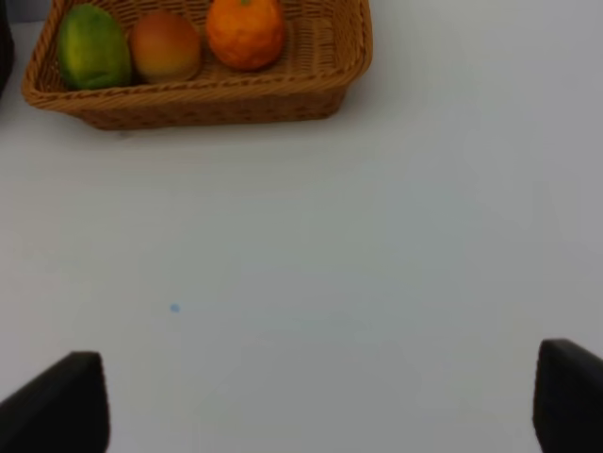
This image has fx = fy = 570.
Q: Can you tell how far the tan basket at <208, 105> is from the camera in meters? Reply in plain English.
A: I'd estimate 0.485 m.
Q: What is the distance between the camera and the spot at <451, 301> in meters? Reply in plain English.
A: The spot at <451, 301> sits about 0.405 m away.
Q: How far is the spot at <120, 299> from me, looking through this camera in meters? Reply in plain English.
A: Approximately 0.428 m.
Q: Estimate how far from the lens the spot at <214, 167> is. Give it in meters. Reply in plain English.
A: It's about 0.495 m away.
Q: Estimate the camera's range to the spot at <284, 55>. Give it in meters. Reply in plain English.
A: I'd say 0.561 m.
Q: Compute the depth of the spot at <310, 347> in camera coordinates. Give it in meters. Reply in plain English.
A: About 0.394 m from the camera.
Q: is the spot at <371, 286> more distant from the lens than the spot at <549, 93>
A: No
